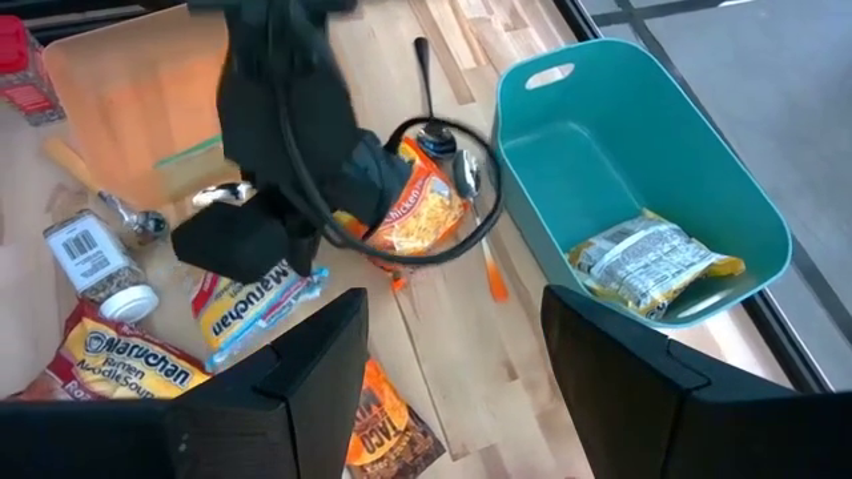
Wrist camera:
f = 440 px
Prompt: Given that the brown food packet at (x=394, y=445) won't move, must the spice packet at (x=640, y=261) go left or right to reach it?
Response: left

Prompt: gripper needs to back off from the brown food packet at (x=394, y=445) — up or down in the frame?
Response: up

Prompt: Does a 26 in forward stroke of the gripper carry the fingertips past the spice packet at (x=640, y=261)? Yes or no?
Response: yes

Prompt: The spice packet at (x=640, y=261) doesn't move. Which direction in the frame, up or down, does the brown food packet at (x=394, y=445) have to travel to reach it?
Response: up

